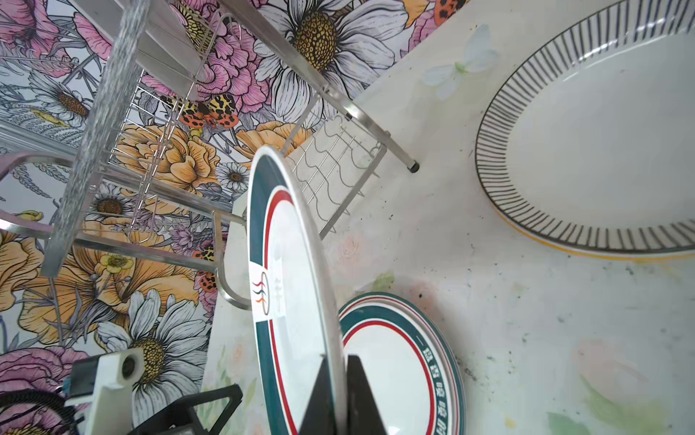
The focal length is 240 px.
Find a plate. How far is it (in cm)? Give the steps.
Pixel: (585, 150)
Endpoints: (585, 19), (585, 253)
Size in pixels = 253 - 19 = 234 px
Actual size: about 20.1 cm
Depth = focal length * actual size / size in pixels = 240 * 20.1 / 234 = 20.6 cm
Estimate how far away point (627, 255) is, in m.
0.166
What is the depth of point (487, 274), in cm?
26.6
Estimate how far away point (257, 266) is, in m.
0.199
